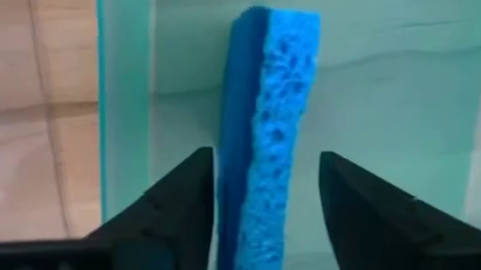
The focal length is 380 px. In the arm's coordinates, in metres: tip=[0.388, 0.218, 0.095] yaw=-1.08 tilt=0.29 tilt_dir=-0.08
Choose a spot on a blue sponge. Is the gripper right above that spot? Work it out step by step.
Blue sponge: at (263, 144)
Spot straight below the gripper: (272, 166)
Offset right in the picture ≈ -0.008 m
Offset up in the picture ≈ 0.012 m
Picture right, in the arm's axes = (cos(yaw), sin(yaw)) = (cos(-1.08), sin(-1.08)) = (0.471, -0.882)
Picture up, in the arm's axes = (-sin(yaw), cos(yaw)) = (0.882, 0.471)
Move = offset right × picture right + offset up × picture up = -0.008 × (0.471, -0.882) + 0.012 × (0.882, 0.471) = (0.007, 0.013) m
New position = tip + move = (0.388, 0.218) + (0.007, 0.013) = (0.395, 0.231) m
Length of the move = √(0.007² + 0.013²) = 0.015 m
Lined up (within 0.02 m)? 0.015 < 0.02, so yes
